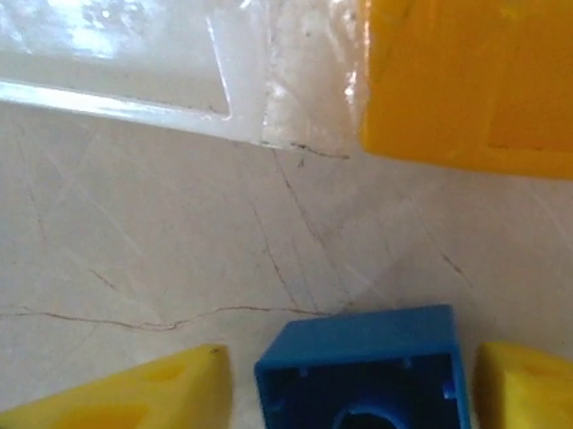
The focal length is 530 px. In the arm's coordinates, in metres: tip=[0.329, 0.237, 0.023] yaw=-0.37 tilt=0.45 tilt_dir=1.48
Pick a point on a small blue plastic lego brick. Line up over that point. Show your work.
Small blue plastic lego brick: pixel (370, 418)
Going straight down, the gripper lands at: (352, 370)
Error right in the picture ≈ 0.005 m
Error up in the picture ≈ -0.004 m
Picture right, in the arm's axes = (cos(yaw), sin(yaw)) = (cos(-0.37), sin(-0.37)) = (0.932, -0.362)
Picture up, in the arm's axes = (-sin(yaw), cos(yaw)) = (0.362, 0.932)
Move = error right × picture right + error up × picture up = 0.005 × (0.932, -0.362) + (-0.004) × (0.362, 0.932) = (0.003, -0.006) m
New position = tip + move = (0.329, 0.237) + (0.003, -0.006) = (0.332, 0.231) m
Length of the move = √(0.003² + (-0.006)²) = 0.007 m
Lined up to begin with (within 0.02 m)? 0.007 < 0.02, so yes
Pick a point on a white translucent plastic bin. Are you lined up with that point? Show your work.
White translucent plastic bin: pixel (84, 11)
Going straight down, the gripper lands at: (352, 370)
Error right in the picture ≈ -0.026 m
Error up in the picture ≈ 0.055 m
Picture right, in the arm's axes = (cos(yaw), sin(yaw)) = (cos(-0.37), sin(-0.37)) = (0.932, -0.362)
Picture up, in the arm's axes = (-sin(yaw), cos(yaw)) = (0.362, 0.932)
Move = error right × picture right + error up × picture up = -0.026 × (0.932, -0.362) + 0.055 × (0.362, 0.932) = (-0.004, 0.061) m
New position = tip + move = (0.329, 0.237) + (-0.004, 0.061) = (0.325, 0.298) m
Length of the move = √((-0.004)² + 0.061²) = 0.061 m
Lined up (within 0.02 m)? 0.061 ≥ 0.02, so no
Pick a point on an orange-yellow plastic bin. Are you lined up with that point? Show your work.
Orange-yellow plastic bin: pixel (564, 51)
Going straight down, the gripper lands at: (352, 370)
Error right in the picture ≈ 0.027 m
Error up in the picture ≈ 0.048 m
Picture right, in the arm's axes = (cos(yaw), sin(yaw)) = (cos(-0.37), sin(-0.37)) = (0.932, -0.362)
Picture up, in the arm's axes = (-sin(yaw), cos(yaw)) = (0.362, 0.932)
Move = error right × picture right + error up × picture up = 0.027 × (0.932, -0.362) + 0.048 × (0.362, 0.932) = (0.043, 0.035) m
New position = tip + move = (0.329, 0.237) + (0.043, 0.035) = (0.372, 0.272) m
Length of the move = √(0.043² + 0.035²) = 0.055 m
Lined up (within 0.02 m)? 0.055 ≥ 0.02, so no
